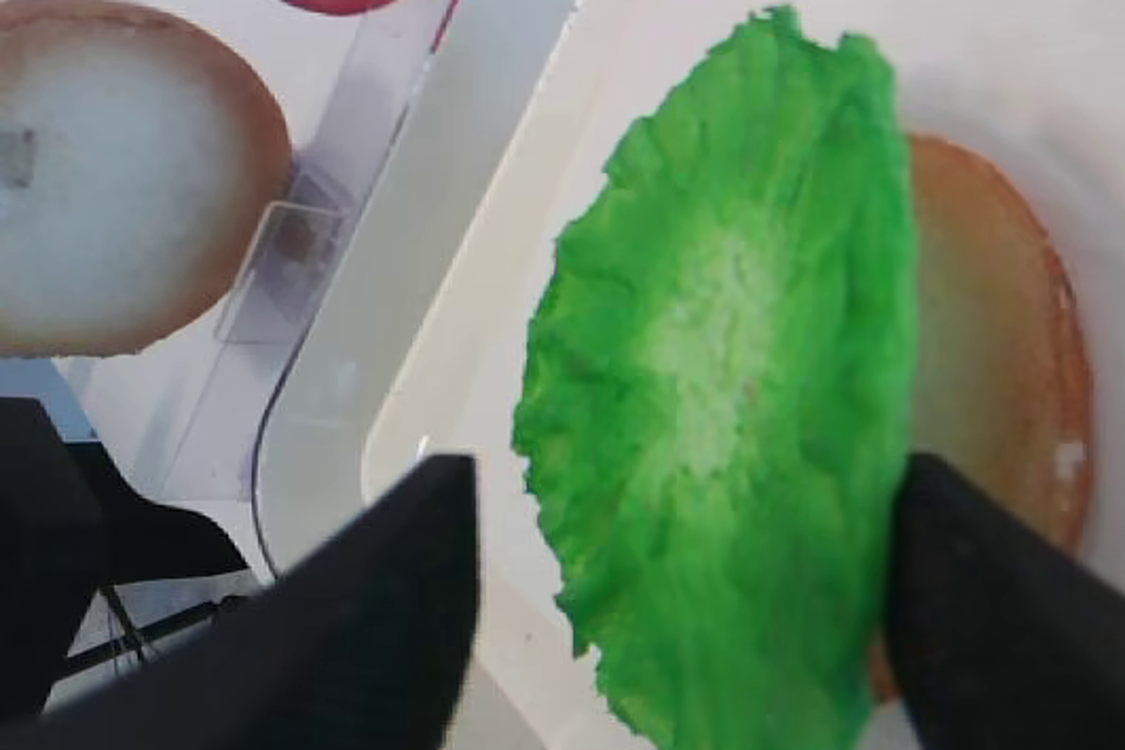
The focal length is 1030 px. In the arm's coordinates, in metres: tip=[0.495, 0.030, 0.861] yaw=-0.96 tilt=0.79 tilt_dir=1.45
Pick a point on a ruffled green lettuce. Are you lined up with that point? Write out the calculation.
Ruffled green lettuce: at (730, 385)
Going straight down, the gripper lands at: (721, 517)
Gap right in the image ≈ 0.001 m
Gap up in the image ≈ 0.017 m
Image right, in the arm's axes = (cos(yaw), sin(yaw)) = (cos(-0.96), sin(-0.96)) = (0.574, -0.819)
Image up, in the arm's axes = (-sin(yaw), cos(yaw)) = (0.819, 0.574)
Move = gap right * image right + gap up * image up = 0.001 * (0.574, -0.819) + 0.017 * (0.819, 0.574) = (0.014, 0.009) m
Target = tip + move = (0.495, 0.030) + (0.014, 0.009) = (0.509, 0.039) m
Length of the move = sqrt(0.014^2 + 0.009^2) = 0.017 m
Lined up (within 0.02 m)? 0.017 < 0.02, so yes
